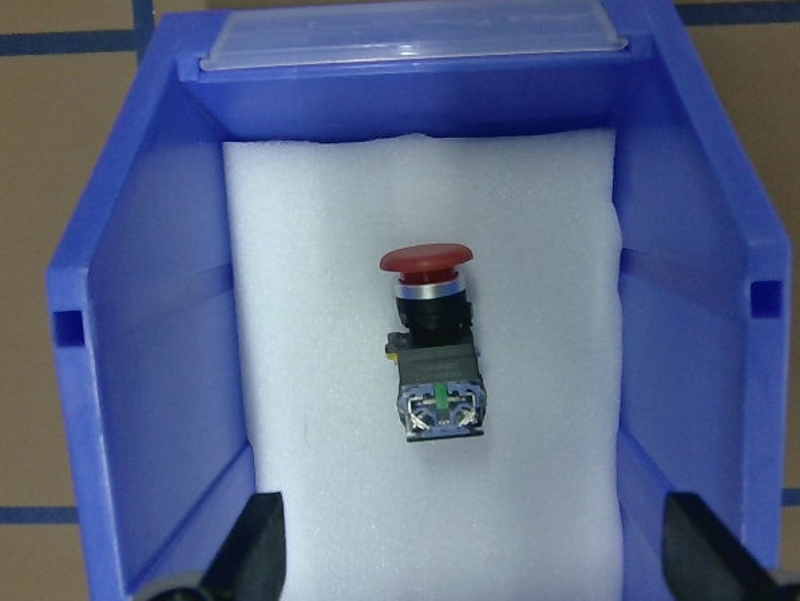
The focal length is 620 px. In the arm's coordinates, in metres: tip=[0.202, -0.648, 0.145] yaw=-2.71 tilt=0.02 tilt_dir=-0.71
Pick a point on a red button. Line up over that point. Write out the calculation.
Red button: pixel (432, 347)
Where the gripper would land: (466, 402)
Gap right in the image ≈ -0.014 m
Gap up in the image ≈ 0.023 m
Image right, in the arm's axes = (cos(yaw), sin(yaw)) = (cos(-2.71), sin(-2.71)) = (-0.908, -0.418)
Image up, in the arm's axes = (-sin(yaw), cos(yaw)) = (0.418, -0.908)
Move = gap right * image right + gap up * image up = -0.014 * (-0.908, -0.418) + 0.023 * (0.418, -0.908) = (0.022, -0.015) m
Goal = tip + move = (0.202, -0.648) + (0.022, -0.015) = (0.224, -0.663) m
Distance to move = sqrt(0.022^2 + (-0.015)^2) = 0.027 m
Already lined up (within 0.02 m)? 0.027 >= 0.02, so no
